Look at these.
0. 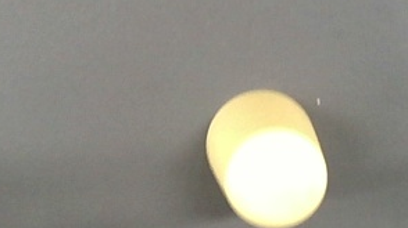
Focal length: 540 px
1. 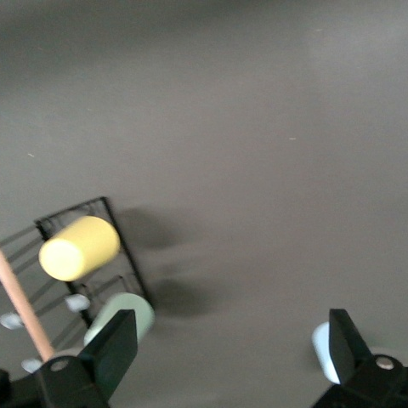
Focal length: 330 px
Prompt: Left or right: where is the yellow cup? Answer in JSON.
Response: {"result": "left"}

